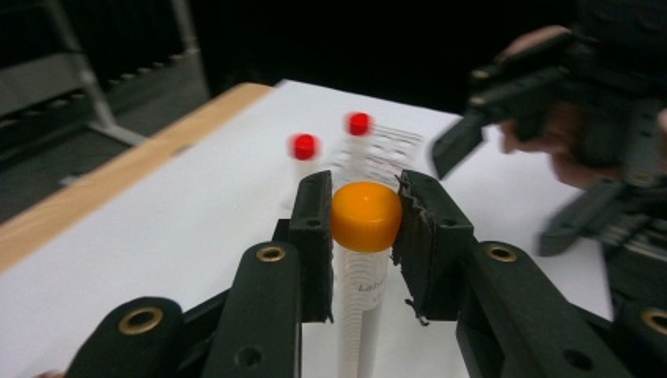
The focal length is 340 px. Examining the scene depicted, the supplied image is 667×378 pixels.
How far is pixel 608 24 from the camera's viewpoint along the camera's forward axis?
0.173m

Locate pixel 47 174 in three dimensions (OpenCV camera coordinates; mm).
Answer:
(-1211, -66, 1437)

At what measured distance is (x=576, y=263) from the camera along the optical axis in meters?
0.324

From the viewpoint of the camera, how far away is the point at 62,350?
258mm

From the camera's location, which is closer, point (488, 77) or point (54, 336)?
point (488, 77)

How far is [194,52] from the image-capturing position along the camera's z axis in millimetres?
2578

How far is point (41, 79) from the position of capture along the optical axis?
4.615 feet

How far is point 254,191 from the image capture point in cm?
40.3

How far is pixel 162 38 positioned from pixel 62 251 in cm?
240.2

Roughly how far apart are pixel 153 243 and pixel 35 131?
190.3 cm

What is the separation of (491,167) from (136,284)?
1.381 feet

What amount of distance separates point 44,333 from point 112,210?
5.56 inches

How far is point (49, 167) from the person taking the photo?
146.8 cm

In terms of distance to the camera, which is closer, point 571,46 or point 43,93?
point 571,46

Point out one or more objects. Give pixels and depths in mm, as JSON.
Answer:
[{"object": "orange-capped tube", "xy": [362, 260], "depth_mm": 94}]

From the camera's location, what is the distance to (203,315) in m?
0.065

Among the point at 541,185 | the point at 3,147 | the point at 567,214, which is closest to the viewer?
the point at 567,214

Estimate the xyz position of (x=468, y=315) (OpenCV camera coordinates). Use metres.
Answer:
(0.029, 0.027, 0.073)
